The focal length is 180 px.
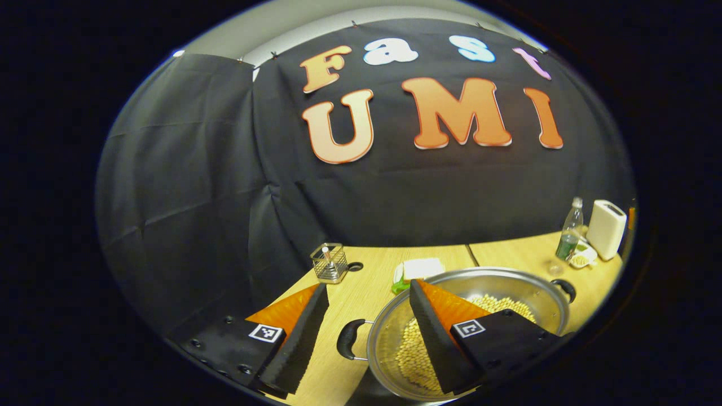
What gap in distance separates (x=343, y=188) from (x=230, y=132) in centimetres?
69.5

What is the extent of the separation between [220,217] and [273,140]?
1.704 feet

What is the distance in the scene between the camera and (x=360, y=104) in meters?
0.59

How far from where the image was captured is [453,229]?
2.138 feet

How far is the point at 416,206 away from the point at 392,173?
6.78 inches

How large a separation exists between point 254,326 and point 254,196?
0.89 m

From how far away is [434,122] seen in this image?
52.9cm

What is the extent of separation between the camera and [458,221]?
24.81 inches

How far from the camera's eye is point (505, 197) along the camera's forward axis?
513 mm

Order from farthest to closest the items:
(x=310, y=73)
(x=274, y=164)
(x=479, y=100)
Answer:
1. (x=274, y=164)
2. (x=310, y=73)
3. (x=479, y=100)

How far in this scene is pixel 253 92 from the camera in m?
0.77

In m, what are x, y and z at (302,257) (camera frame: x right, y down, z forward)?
(-0.324, 0.337, 0.961)

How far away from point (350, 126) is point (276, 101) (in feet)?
1.66

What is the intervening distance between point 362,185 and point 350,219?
7.68 inches

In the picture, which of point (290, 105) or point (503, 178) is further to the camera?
point (290, 105)

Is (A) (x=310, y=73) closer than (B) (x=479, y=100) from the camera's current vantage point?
No

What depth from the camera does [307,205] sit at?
0.90m

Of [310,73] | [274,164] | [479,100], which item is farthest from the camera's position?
[274,164]

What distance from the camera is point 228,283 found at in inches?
23.99

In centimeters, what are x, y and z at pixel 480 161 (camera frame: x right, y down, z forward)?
(42.4, -17.6, 51.3)

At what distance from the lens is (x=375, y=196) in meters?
0.72

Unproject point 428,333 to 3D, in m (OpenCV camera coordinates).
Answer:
(0.040, 0.083, 0.073)
